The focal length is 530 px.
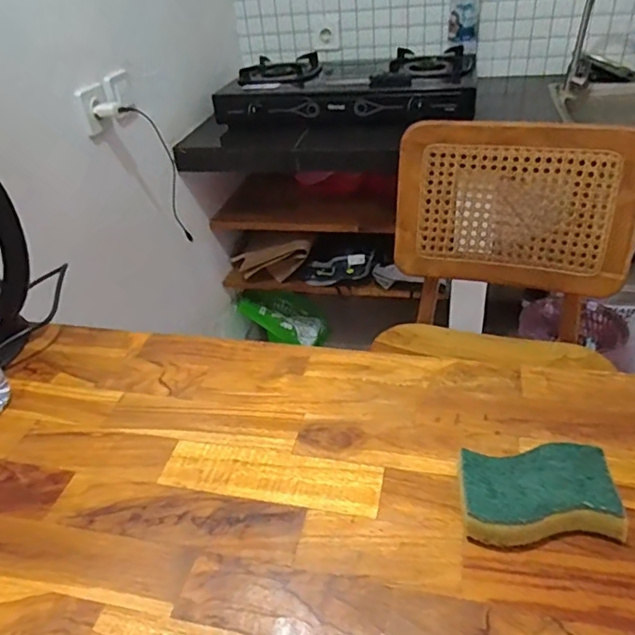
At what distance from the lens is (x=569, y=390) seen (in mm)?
508

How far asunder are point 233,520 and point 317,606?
96 millimetres

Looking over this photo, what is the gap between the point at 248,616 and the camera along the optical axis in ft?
1.19

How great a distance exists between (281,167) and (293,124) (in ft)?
0.46

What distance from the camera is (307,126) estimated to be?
4.785 feet

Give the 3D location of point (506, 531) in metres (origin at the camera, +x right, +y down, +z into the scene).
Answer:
(0.133, 0.151, 0.377)

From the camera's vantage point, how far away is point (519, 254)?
91.3 centimetres

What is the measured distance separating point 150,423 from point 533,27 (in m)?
1.62

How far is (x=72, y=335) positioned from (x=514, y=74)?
154.9cm

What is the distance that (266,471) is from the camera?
1.510ft

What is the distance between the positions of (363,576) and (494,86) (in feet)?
5.51

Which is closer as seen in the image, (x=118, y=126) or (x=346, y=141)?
(x=118, y=126)

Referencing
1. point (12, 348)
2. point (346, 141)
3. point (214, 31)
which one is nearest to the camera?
point (12, 348)

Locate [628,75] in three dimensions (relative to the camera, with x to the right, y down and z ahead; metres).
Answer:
(0.865, -0.672, 1.483)

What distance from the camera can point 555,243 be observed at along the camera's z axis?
2.893ft

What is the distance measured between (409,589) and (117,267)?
2.167ft

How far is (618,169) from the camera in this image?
0.81 meters

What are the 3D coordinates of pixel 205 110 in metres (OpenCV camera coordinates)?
(-0.329, -0.610, 1.570)

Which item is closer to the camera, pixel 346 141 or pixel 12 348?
pixel 12 348

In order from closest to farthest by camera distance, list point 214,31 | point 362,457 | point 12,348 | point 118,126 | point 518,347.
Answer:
point 362,457 → point 12,348 → point 518,347 → point 118,126 → point 214,31

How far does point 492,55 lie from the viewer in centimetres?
162.3

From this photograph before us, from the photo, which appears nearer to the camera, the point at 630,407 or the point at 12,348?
the point at 630,407

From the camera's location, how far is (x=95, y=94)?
105.4cm
